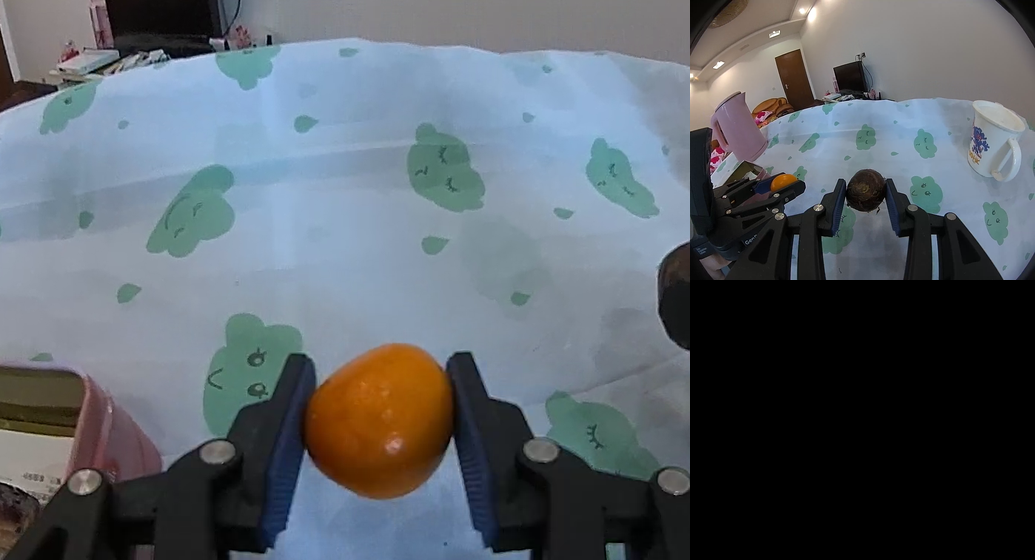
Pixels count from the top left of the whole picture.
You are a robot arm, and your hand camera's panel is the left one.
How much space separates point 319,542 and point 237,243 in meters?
0.149

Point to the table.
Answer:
(319, 205)

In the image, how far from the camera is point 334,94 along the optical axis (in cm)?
26.2

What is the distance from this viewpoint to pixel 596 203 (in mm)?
241

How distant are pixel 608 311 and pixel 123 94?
1.021ft

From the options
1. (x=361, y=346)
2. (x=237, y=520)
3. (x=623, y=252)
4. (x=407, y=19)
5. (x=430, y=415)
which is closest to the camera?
(x=237, y=520)

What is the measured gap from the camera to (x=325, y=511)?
13.1cm

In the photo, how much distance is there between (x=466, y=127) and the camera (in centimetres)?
26.4

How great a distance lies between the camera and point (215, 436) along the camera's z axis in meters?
0.151

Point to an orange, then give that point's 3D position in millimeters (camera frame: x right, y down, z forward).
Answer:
(378,421), at (7, 30, 92)

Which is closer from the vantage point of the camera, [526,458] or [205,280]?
[526,458]

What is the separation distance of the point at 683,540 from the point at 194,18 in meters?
1.804

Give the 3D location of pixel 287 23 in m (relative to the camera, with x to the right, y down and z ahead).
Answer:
(-0.215, -0.884, 1.388)

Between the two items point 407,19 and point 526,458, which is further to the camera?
point 407,19

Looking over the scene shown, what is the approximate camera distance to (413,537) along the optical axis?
0.122 meters

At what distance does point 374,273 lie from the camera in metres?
0.205

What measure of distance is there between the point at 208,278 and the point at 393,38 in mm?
1274

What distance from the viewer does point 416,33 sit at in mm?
1184

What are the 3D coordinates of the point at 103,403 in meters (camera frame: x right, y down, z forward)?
(-0.070, 0.036, 0.113)
